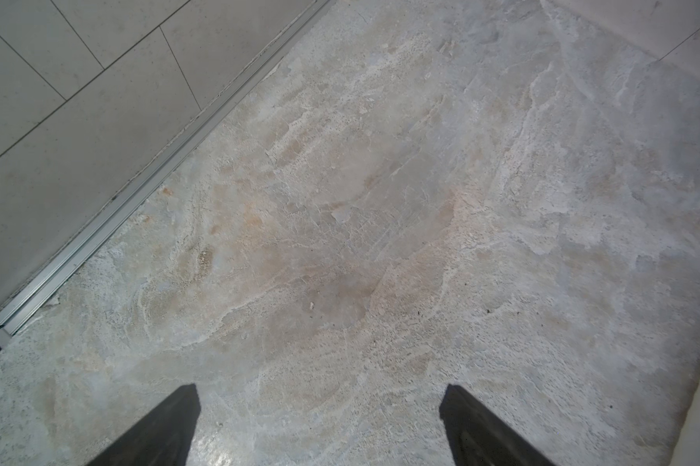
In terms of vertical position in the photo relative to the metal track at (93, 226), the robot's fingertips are further down.
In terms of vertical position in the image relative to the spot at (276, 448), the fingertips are further up.
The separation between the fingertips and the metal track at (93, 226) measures 10.6 inches.
